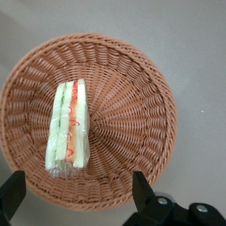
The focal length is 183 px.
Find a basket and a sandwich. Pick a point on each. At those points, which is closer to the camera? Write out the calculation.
Basket: pixel (140, 94), depth ≈ 31.8 cm
Sandwich: pixel (68, 129), depth ≈ 25.2 cm
Comparison: 25.2 < 31.8
Answer: sandwich
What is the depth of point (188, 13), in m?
0.304
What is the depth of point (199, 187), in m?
0.348
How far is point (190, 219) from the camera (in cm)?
9.4
